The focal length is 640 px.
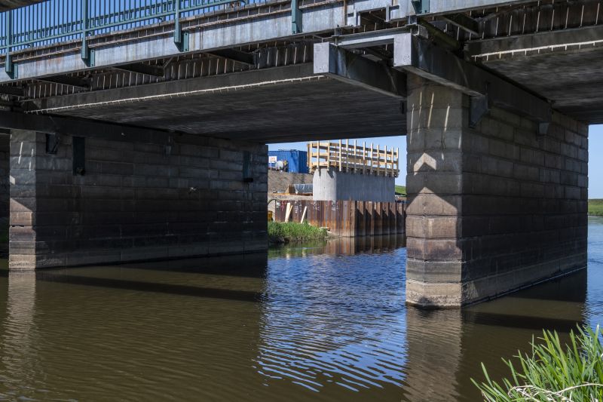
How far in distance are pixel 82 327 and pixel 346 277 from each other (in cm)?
930

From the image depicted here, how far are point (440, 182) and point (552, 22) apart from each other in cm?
376

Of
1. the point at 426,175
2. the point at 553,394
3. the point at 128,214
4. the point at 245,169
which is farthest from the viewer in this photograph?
the point at 245,169

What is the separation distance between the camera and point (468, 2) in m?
10.5

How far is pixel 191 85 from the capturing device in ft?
53.9

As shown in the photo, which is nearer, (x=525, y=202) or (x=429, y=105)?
(x=429, y=105)

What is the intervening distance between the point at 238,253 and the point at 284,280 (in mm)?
9611

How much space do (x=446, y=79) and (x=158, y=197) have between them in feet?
48.7

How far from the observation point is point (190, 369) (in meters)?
8.47

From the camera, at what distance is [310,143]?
4334cm

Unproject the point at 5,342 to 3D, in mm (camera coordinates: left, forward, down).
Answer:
(4650, 9984, 2227)

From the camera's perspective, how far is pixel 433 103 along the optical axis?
13375mm

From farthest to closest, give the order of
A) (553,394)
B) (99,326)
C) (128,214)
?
(128,214)
(99,326)
(553,394)

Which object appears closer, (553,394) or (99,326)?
(553,394)

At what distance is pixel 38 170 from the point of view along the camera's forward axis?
2033 centimetres

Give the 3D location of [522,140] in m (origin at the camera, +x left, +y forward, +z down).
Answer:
(-5.76, 16.55, -1.57)

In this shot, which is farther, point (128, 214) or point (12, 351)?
point (128, 214)

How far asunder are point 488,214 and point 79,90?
39.9 ft

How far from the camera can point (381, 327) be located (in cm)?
1138

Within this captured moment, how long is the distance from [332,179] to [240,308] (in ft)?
96.0

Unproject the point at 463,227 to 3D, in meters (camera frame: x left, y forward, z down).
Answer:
(-3.42, 13.45, 0.56)

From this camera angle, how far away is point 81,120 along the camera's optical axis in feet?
70.7

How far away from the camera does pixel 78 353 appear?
9.35 metres
